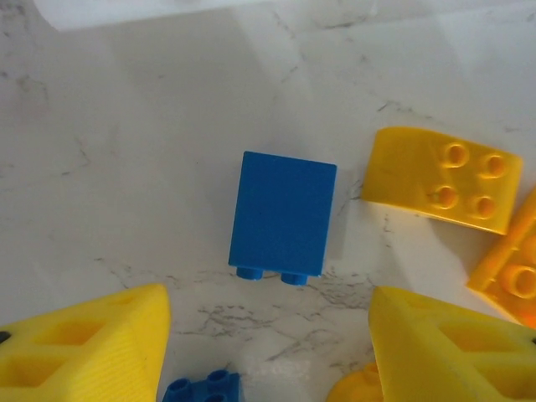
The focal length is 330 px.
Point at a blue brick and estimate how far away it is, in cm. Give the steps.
Position in the image: (284, 216)
Opposite edges: (274, 270), (290, 158)
Span in the image = sqrt((290 - 274)^2 + (270 - 158)^2) = 113 px
Actual span ≈ 3.8 cm
Depth = focal length * actual span / span in the image = 330 * 3.8 / 113 = 11.1 cm
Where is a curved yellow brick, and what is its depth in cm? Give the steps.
Position in the image: (441, 177)
Opposite edges: (370, 158), (515, 195)
Span in the image = sqrt((515 - 370)^2 + (195 - 158)^2) = 150 px
Actual span ≈ 6.0 cm
Depth = focal length * actual span / span in the image = 330 * 6.0 / 150 = 13.2 cm
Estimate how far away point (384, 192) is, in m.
0.132
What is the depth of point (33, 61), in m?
0.133
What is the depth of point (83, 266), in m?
0.136
